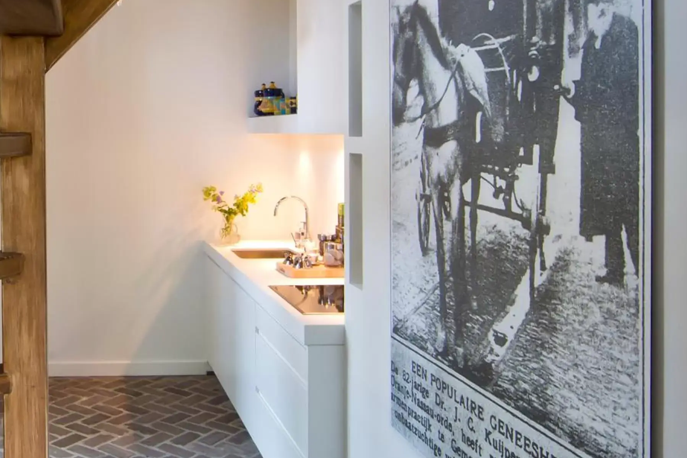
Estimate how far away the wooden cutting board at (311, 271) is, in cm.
475.0
